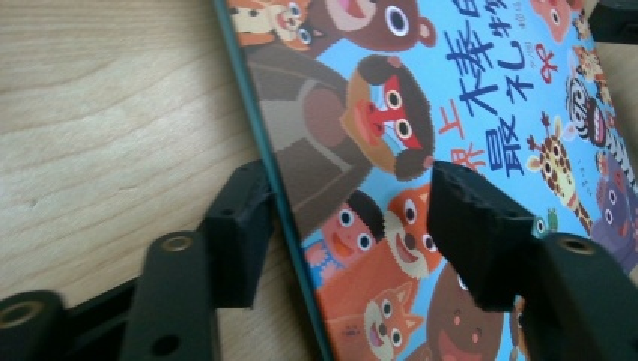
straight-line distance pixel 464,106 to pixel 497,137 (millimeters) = 27
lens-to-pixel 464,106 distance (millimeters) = 139
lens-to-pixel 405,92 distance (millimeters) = 117
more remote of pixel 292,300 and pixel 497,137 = pixel 497,137
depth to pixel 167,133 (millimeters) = 98
